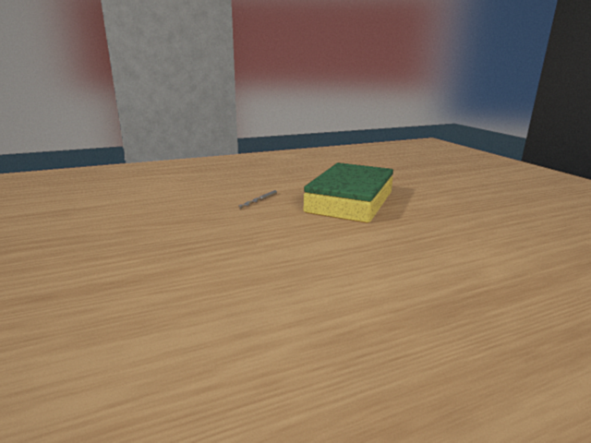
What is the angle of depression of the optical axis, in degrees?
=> roughly 22°
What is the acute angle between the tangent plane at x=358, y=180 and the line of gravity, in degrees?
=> roughly 90°
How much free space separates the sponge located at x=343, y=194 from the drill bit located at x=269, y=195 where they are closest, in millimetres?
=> roughly 42 mm
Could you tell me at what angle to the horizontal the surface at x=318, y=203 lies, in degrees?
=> roughly 90°
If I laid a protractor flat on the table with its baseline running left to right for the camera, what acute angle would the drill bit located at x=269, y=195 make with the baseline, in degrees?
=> roughly 56°
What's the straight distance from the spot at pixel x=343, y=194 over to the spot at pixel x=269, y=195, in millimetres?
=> roughly 86 mm
